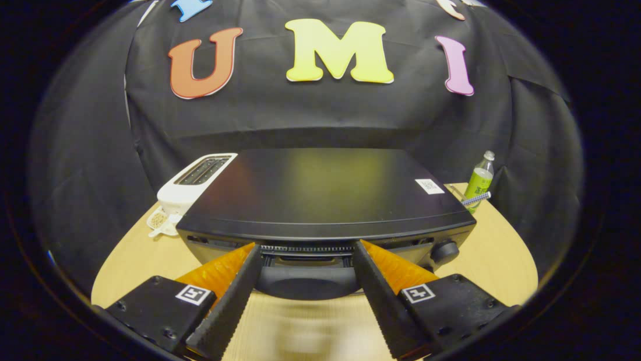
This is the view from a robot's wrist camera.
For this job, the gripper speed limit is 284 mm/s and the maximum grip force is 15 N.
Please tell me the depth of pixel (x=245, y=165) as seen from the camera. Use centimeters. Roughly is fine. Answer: About 27 centimeters
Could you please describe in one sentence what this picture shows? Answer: A gripper with two black and orange fingers faces a large black box-shaped appliance on a light wooden table, with a green-labelled bottle to the right and colourful letters on a black cloth behind.
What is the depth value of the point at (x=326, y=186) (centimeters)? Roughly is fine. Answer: About 22 centimeters
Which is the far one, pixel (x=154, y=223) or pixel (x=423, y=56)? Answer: Pixel (x=423, y=56)
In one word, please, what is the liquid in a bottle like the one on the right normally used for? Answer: Drinking
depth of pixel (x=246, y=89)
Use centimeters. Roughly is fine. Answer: About 50 centimeters
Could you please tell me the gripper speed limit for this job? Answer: The gripper speed limit is 284 mm/s.
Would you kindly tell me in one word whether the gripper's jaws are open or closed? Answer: Open
